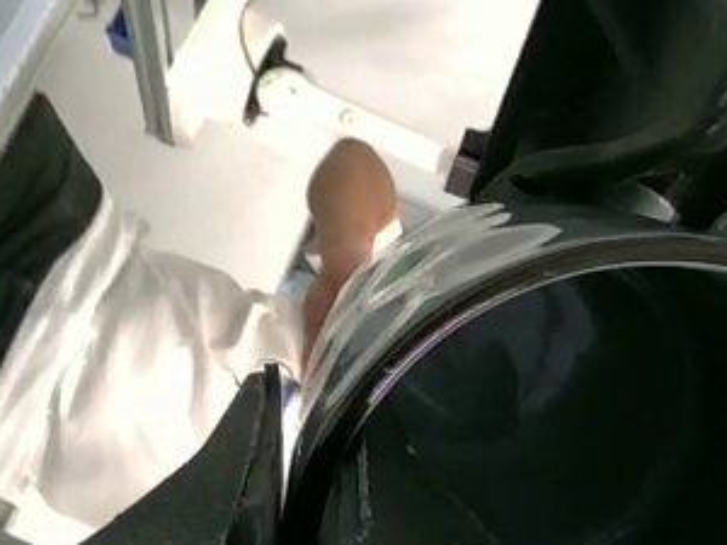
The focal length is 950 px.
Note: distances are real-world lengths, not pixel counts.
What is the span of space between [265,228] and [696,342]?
59.56 inches

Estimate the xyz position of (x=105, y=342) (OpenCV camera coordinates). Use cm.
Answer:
(-32.4, 8.8, 119.1)

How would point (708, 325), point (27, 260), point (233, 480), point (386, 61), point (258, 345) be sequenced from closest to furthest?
1. point (233, 480)
2. point (708, 325)
3. point (27, 260)
4. point (258, 345)
5. point (386, 61)

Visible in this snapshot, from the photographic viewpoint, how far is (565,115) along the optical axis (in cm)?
20.1

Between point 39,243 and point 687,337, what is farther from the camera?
point 39,243

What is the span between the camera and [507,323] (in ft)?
0.565

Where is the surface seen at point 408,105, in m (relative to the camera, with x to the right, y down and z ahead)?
(0.078, -0.292, 1.663)

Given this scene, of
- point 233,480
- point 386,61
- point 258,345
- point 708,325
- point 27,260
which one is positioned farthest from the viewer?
point 386,61

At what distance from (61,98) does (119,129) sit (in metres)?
0.131

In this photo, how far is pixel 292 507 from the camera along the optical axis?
3.59 inches

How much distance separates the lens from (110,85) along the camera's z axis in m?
1.115

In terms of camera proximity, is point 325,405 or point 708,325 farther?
point 708,325

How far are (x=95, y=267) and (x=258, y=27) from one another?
1.443ft

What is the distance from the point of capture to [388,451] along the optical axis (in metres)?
0.107

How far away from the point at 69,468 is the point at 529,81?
106.3 cm

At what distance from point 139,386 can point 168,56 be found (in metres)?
0.493

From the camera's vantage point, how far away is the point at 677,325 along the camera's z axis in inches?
6.54

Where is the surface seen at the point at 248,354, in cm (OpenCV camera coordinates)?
(-15.0, 10.8, 123.8)

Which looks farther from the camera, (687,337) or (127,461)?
(127,461)

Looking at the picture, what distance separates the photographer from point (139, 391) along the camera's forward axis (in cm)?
117.8

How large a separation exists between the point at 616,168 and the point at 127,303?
1.118m

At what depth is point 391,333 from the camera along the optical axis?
10.9 centimetres

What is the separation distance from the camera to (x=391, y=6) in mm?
1423
